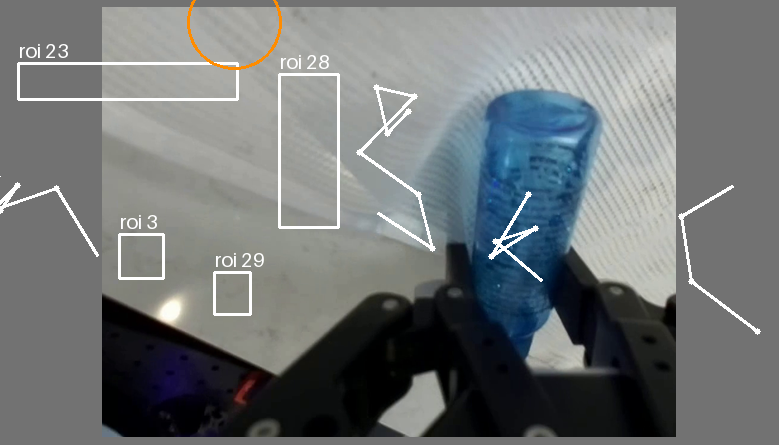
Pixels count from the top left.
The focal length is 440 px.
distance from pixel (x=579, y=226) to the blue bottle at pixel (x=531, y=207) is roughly 6 cm
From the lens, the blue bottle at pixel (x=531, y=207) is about 12 cm away.
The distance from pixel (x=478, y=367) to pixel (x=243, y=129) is 10 cm.
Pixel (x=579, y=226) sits 17 cm from the camera.
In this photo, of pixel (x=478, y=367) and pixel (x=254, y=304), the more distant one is pixel (x=254, y=304).
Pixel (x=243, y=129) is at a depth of 14 cm.
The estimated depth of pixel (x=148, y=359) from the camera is 35 cm.
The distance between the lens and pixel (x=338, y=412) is 9 cm.
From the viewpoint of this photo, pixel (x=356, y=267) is 18 cm away.
